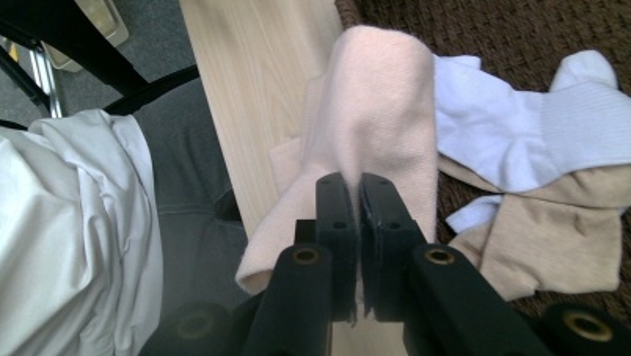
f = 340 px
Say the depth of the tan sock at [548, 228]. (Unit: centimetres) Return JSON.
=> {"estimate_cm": 25.1}
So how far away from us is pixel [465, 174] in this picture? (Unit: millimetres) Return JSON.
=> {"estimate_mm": 279}
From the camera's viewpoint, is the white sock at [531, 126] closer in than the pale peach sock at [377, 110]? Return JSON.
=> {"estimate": false}
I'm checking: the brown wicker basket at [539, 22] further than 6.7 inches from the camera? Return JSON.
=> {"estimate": true}
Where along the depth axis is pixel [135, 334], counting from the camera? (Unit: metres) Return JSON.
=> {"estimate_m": 0.398}
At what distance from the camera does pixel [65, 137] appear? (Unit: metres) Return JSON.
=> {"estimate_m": 0.421}
